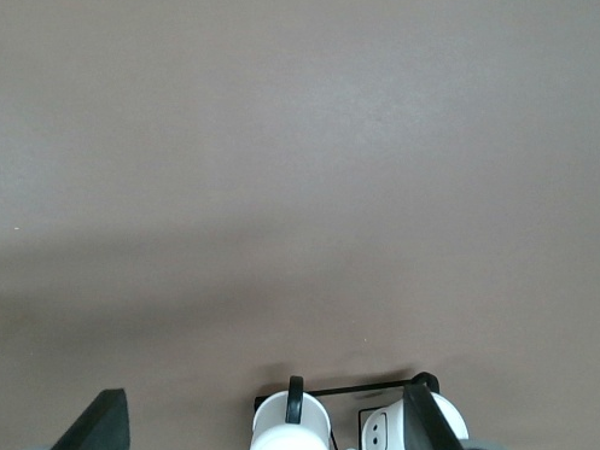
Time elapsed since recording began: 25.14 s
Work out how far point [332, 381] is from the camera's viewpoint. Reply in plain English.
The z-distance from the camera to point [332, 381] is 63.5cm.
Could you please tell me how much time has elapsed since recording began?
25.14 s have elapsed since recording began.
How far does point [155, 91] lie from the point of view of this shot? Reply in plain English.
Point [155, 91] lies at roughly 57.7cm from the camera.
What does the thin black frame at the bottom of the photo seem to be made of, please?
Possibly metal or plastic
Tell me the distance from the viewpoint to the black rack near [344, 390]. Reply in plain English.
The photo places the black rack near [344, 390] at a depth of 63.5cm.
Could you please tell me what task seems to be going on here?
The gripper seems to be positioned over a flat surface near some objects, but the exact task isn't clear.
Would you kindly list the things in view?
In view are a plain brownish-grey surface, two white rounded objects, a thin black frame and dark gripper fingers.
what depth is point [260, 411] at
Reply in plain English.
Along the camera's viewing axis, point [260, 411] is 56.1cm out.
